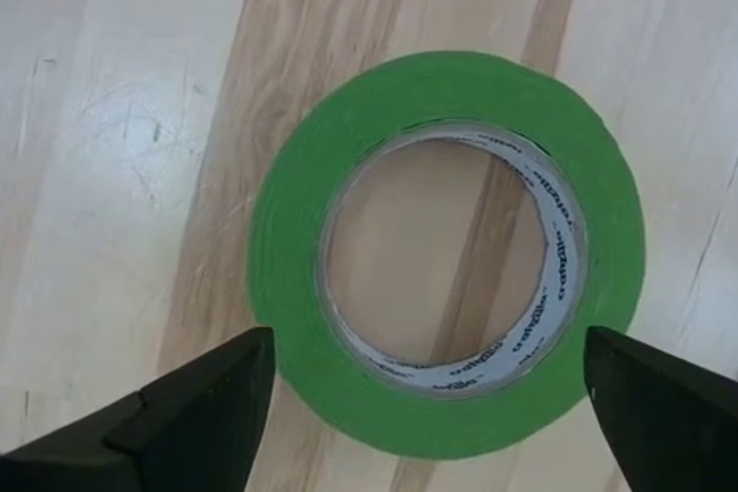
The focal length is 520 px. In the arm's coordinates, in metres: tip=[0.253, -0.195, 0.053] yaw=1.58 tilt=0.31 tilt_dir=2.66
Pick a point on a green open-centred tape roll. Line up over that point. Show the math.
Green open-centred tape roll: at (454, 410)
Where the gripper would land: (388, 302)
Gap right in the picture ≈ 0.023 m
Gap up in the picture ≈ -0.038 m
Picture right, in the arm's axes = (cos(yaw), sin(yaw)) = (cos(1.58), sin(1.58)) = (-0.009, 1.000)
Picture up, in the arm's axes = (-sin(yaw), cos(yaw)) = (-1.000, -0.009)
Move = gap right × picture right + gap up × picture up = 0.023 × (-0.009, 1.000) + (-0.038) × (-1.000, -0.009) = (0.038, 0.023) m
New position = tip + move = (0.253, -0.195) + (0.038, 0.023) = (0.291, -0.172) m
Length of the move = √(0.038² + 0.023²) = 0.044 m
Already lined up (within 0.02 m)? 0.044 ≥ 0.02, so no
